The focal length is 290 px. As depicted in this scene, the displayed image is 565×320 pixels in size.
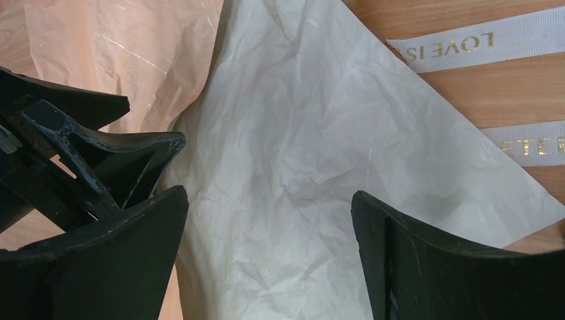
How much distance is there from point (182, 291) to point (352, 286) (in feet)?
0.564

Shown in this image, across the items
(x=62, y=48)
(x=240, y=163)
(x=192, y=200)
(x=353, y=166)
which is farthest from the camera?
(x=62, y=48)

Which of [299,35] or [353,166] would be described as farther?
[299,35]

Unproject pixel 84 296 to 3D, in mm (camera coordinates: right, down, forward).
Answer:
(-50, 35, 72)

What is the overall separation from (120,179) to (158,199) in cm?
7.8

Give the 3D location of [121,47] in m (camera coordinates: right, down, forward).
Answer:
(-0.158, -0.110, 0.283)

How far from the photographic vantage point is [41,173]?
14.7 centimetres

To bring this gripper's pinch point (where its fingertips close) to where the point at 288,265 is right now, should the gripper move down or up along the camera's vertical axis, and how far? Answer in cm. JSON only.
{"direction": "down", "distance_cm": 6.9}

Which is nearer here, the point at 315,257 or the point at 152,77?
the point at 315,257

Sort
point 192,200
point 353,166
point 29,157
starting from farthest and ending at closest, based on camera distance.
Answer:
point 192,200 → point 353,166 → point 29,157

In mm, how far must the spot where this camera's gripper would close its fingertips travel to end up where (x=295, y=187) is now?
85

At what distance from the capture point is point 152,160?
202 millimetres

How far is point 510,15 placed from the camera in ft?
0.561

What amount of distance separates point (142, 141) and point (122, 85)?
0.143 meters

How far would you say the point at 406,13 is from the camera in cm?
19.8

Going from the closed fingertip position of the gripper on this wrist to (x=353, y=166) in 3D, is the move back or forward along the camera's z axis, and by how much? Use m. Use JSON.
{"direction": "forward", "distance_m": 0.062}

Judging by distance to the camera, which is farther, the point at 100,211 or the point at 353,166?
the point at 353,166

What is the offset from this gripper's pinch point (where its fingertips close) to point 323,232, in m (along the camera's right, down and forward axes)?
(0.040, 0.039, 0.071)

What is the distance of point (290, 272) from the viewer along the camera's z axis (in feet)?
0.760

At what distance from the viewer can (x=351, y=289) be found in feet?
0.683

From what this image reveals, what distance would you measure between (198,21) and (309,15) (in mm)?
100

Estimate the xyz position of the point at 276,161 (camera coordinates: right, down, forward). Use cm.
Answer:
(-0.3, 0.2, 24.1)

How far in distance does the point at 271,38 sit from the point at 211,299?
0.245m

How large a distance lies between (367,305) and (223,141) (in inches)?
7.03

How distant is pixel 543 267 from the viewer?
0.042m

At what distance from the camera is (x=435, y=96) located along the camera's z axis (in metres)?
0.188

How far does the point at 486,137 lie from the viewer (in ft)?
0.571
